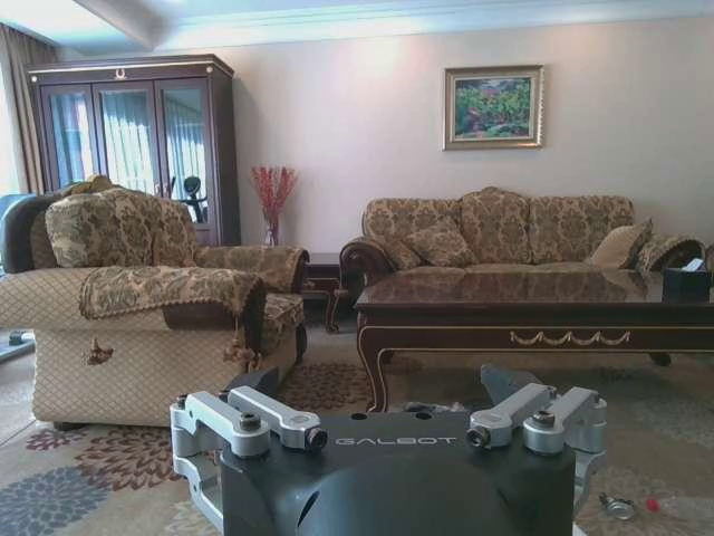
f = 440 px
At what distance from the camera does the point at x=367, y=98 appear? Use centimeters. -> 375.1 cm.
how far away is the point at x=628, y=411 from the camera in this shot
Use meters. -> 1.904 m.
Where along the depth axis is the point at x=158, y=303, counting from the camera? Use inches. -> 59.7 in.
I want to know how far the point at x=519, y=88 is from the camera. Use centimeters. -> 360.2 cm.
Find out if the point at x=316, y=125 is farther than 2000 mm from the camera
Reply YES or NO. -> YES.
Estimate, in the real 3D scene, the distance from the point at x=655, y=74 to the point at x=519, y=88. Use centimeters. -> 106.4 cm.
